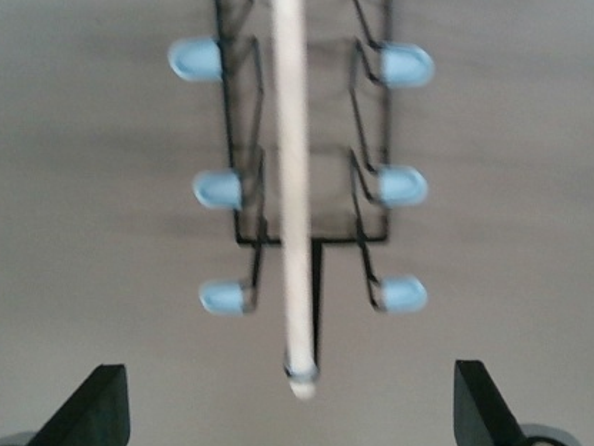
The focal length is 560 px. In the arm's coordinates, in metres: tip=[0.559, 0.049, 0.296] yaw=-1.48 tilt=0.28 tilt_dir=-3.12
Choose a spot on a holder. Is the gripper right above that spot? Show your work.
Holder: at (240, 147)
Where the gripper would land: (321, 105)
Gap right in the picture ≈ -0.067 m
Gap up in the picture ≈ -0.034 m
Picture right, in the arm's axes = (cos(yaw), sin(yaw)) = (cos(-1.48), sin(-1.48)) = (0.091, -0.996)
Picture up, in the arm's axes = (-sin(yaw), cos(yaw)) = (0.996, 0.091)
Move = gap right × picture right + gap up × picture up = -0.067 × (0.091, -0.996) + (-0.034) × (0.996, 0.091) = (-0.040, 0.064) m
New position = tip + move = (0.559, 0.049) + (-0.040, 0.064) = (0.519, 0.113) m
Length of the move = √((-0.040)² + 0.064²) = 0.075 m
Lined up (within 0.02 m)? 0.075 ≥ 0.02, so no
